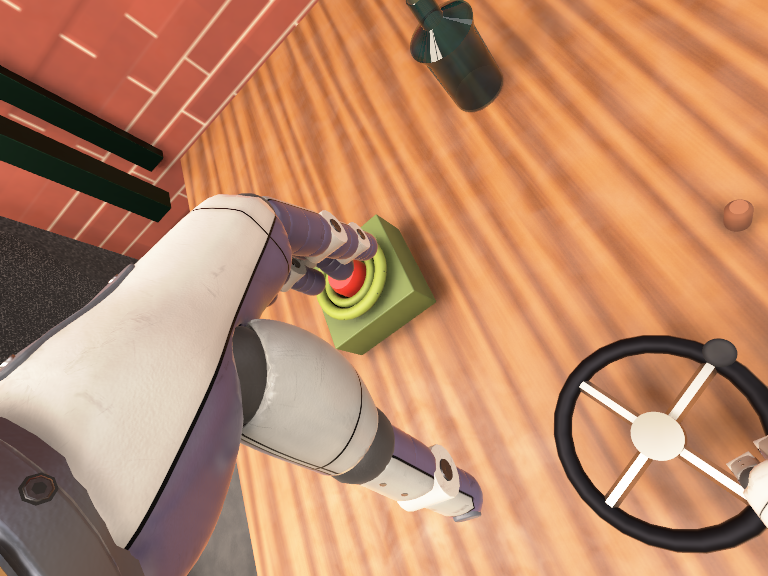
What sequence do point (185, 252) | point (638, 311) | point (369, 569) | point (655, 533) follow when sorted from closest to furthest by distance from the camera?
point (185, 252) → point (655, 533) → point (638, 311) → point (369, 569)

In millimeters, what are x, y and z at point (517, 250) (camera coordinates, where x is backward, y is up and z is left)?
(-565, 47, -167)

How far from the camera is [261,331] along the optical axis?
10.0 cm

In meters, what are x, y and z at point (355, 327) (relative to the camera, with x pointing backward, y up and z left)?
(-0.604, -0.053, 0.038)

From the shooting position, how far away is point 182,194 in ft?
4.528

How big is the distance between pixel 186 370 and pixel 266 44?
4.072 ft

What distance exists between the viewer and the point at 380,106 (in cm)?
78.4

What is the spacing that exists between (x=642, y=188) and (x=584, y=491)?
12.88 inches

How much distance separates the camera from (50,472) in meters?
0.061

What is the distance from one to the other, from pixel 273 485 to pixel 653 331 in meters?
0.562

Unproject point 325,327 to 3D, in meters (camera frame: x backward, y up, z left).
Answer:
(-0.718, -0.063, 0.093)

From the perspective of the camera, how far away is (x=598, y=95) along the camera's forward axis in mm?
559

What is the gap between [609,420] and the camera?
45.8cm

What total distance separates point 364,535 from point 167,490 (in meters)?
0.587

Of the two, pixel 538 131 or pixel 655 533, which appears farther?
pixel 538 131

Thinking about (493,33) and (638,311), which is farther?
(493,33)

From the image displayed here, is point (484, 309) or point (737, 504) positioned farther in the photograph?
point (484, 309)

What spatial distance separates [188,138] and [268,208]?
1278 millimetres

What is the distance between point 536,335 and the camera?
523 mm

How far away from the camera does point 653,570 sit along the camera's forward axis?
0.407 m

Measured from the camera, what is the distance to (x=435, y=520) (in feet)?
1.749

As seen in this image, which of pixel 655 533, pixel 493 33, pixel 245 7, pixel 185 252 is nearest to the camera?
pixel 185 252

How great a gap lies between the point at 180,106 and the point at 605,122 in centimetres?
104.3
